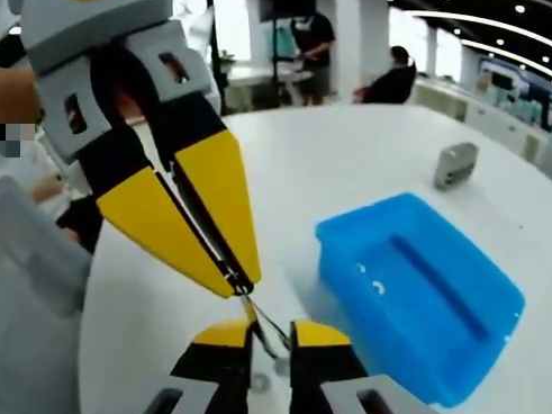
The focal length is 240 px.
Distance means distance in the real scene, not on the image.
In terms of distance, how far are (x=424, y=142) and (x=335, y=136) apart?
236mm

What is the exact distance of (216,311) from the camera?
0.591 ft

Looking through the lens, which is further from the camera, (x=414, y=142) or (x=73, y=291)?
(x=414, y=142)

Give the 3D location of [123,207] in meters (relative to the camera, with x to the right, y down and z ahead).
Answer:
(-0.045, 0.000, 0.060)

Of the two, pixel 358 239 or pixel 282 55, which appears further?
pixel 282 55

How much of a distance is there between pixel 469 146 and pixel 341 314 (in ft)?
1.188

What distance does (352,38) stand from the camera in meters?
2.876

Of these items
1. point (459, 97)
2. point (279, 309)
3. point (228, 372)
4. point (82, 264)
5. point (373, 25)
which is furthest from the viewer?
point (373, 25)

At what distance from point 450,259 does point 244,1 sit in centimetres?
444.9

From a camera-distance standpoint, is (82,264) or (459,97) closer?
(82,264)

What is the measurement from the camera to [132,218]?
6.1 cm

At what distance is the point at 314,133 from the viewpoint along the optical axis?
1.681ft

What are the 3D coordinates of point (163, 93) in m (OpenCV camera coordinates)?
(-0.041, -0.042, 0.074)

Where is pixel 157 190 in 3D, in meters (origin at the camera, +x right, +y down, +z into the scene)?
(-0.035, -0.005, 0.065)

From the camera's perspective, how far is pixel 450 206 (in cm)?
28.4

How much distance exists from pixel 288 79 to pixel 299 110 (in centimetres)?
146.4

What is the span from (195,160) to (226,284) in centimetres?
3.9

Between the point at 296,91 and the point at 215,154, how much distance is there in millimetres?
2287

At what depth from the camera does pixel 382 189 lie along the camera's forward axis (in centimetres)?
32.3

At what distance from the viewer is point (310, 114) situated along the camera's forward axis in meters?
0.648

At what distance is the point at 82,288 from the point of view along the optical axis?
19.8 centimetres

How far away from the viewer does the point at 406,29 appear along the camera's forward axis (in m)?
3.336

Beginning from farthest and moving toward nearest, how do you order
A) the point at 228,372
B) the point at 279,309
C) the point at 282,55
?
1. the point at 282,55
2. the point at 279,309
3. the point at 228,372
